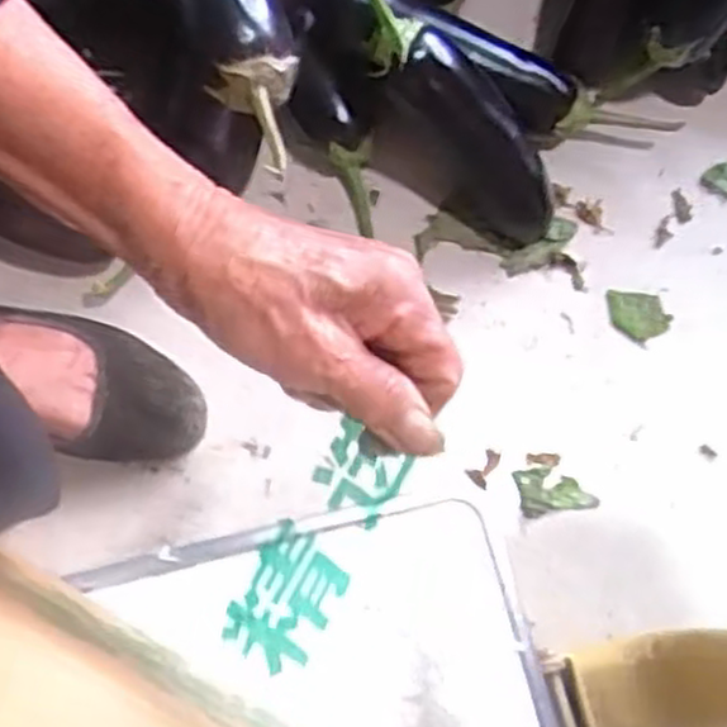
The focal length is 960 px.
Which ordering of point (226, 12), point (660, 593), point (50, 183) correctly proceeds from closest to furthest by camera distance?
1. point (50, 183)
2. point (226, 12)
3. point (660, 593)

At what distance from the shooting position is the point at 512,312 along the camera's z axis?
0.695 meters

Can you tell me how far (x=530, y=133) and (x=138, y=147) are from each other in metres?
0.435

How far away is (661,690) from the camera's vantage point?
0.588m

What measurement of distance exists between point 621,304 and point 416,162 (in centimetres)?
18.0

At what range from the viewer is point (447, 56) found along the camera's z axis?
2.045 feet

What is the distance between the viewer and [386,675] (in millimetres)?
554

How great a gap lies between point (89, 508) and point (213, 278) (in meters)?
0.365

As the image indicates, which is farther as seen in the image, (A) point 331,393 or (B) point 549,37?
(B) point 549,37

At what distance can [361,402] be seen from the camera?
0.352 m

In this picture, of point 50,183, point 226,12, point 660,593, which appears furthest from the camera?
point 660,593

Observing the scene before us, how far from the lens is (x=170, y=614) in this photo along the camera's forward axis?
1.769 ft

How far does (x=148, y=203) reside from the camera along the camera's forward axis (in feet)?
1.048

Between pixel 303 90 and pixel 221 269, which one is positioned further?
pixel 303 90

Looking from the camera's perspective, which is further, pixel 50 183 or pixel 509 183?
pixel 509 183

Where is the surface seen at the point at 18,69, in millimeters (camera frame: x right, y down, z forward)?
(-113, -96, 301)

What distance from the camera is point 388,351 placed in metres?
0.357

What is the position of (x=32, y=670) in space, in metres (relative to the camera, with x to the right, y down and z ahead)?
(-0.113, 0.104, 0.333)

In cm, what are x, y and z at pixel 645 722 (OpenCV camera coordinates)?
(16.3, 20.7, 59.3)

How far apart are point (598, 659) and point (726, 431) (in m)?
0.191

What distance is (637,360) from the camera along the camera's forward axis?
0.699m

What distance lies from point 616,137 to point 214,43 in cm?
33.2

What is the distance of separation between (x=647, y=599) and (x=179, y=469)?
0.323 m
